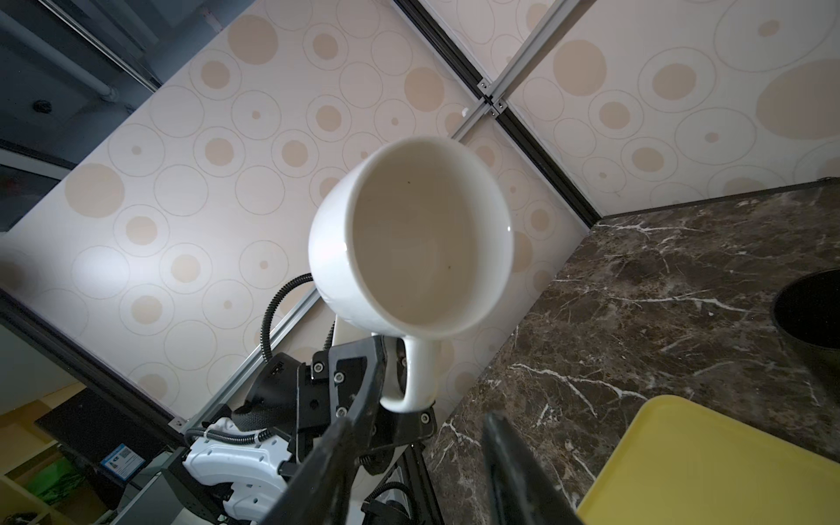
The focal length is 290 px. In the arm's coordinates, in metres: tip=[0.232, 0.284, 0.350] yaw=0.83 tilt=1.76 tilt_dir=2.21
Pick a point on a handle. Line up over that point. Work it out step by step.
Handle: pixel (421, 351)
Where the gripper would land: below the image
Error right in the image ≈ 0.006 m
Error up in the image ≈ 0.038 m
Image right, in the arm's axes = (cos(yaw), sin(yaw)) = (cos(0.83), sin(0.83)) = (0.675, 0.738)
Image up, in the arm's axes = (-sin(yaw), cos(yaw)) = (-0.738, 0.675)
Move = error right × image right + error up × image up = 0.006 × (0.675, 0.738) + 0.038 × (-0.738, 0.675) = (-0.024, 0.030) m
Goal = tip + move = (0.232, 0.284) + (-0.024, 0.030) = (0.208, 0.314) m
Distance to move = √((-0.024)² + 0.030²) = 0.038 m
Already lined up (within 0.02 m)? 0.038 ≥ 0.02, so no
